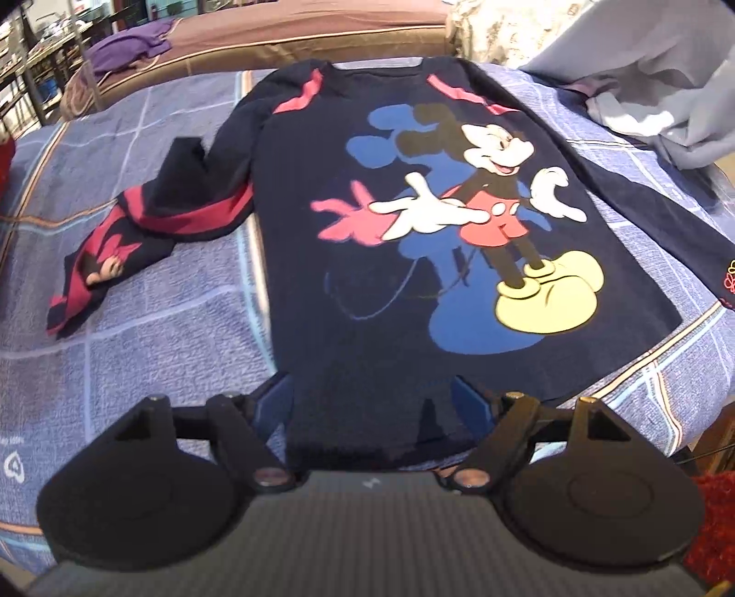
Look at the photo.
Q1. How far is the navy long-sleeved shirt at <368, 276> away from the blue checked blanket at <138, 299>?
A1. ~18.5 cm

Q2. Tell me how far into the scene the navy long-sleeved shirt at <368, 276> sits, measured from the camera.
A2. ~25.3 cm

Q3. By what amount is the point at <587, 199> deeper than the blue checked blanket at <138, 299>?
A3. ~10.9 cm

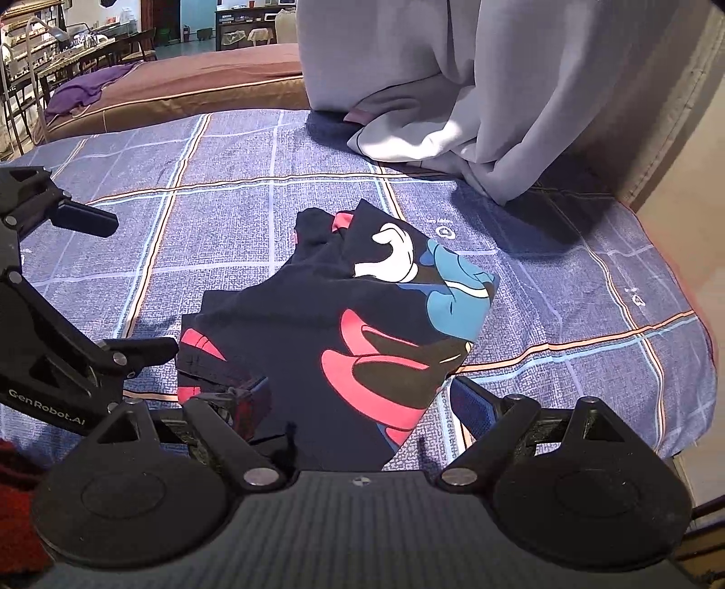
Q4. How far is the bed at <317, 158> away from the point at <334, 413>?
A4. ~36.9 cm

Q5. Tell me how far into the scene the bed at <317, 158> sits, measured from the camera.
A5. ~45.8 cm

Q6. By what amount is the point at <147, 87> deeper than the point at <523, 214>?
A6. ~31.7 cm

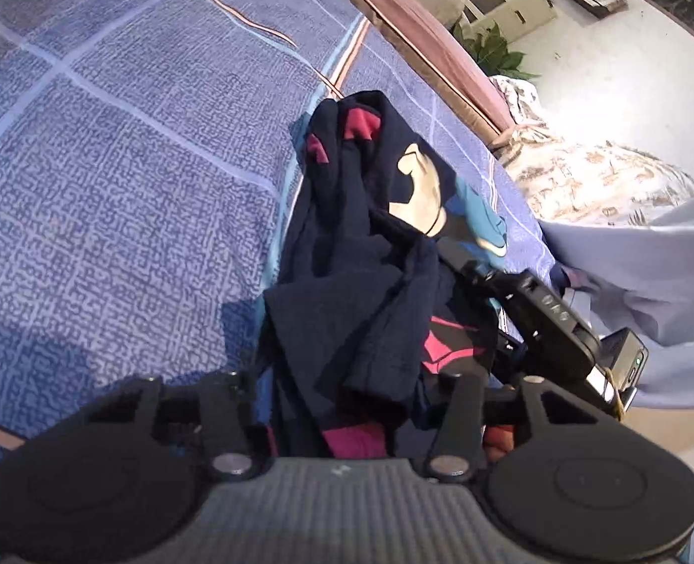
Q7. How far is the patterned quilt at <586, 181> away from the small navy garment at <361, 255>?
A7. ~102.9 cm

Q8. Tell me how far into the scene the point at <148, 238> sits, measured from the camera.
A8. ~11.3 cm

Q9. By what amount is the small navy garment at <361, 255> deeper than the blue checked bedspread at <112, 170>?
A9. ~6.8 cm

